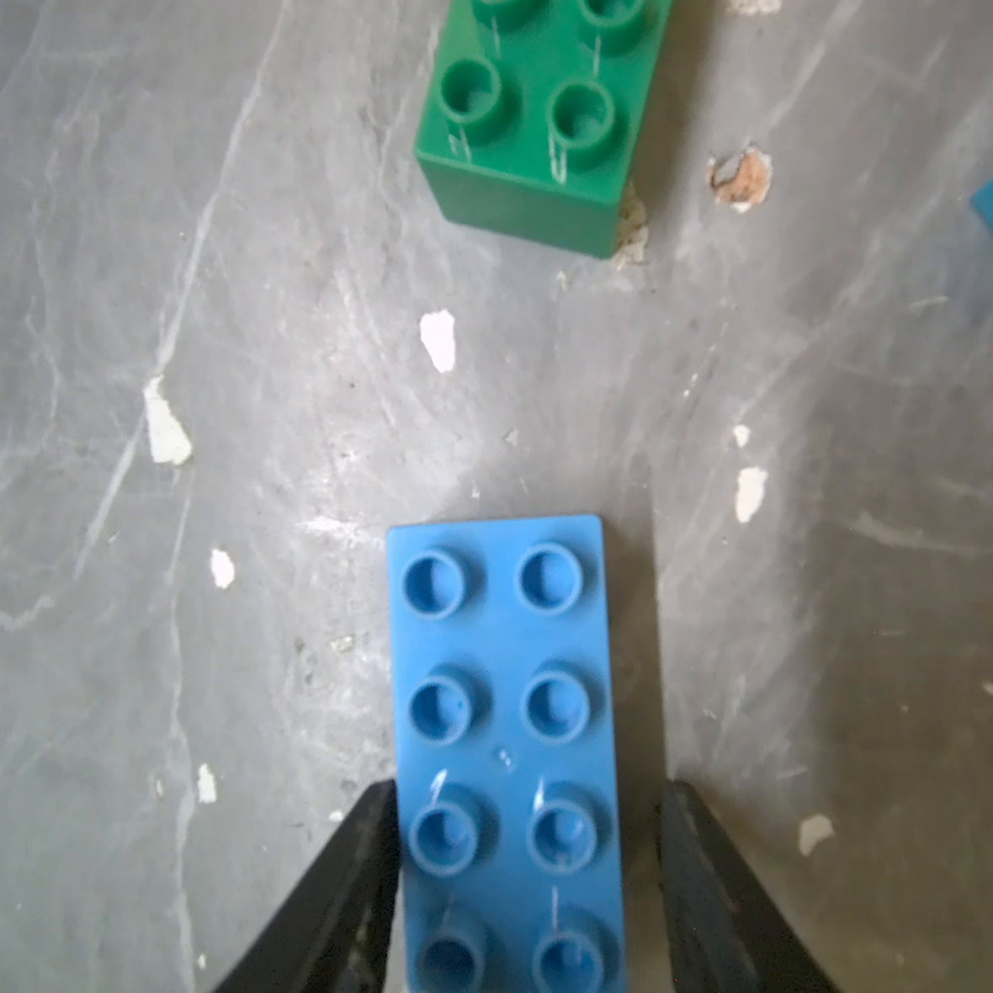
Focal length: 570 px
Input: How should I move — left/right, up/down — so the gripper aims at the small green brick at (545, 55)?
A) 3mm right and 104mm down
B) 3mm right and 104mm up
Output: B) 3mm right and 104mm up
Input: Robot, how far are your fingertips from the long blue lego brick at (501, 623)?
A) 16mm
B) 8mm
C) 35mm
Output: C) 35mm
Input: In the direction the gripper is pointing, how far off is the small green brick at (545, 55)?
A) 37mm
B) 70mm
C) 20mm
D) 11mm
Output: A) 37mm
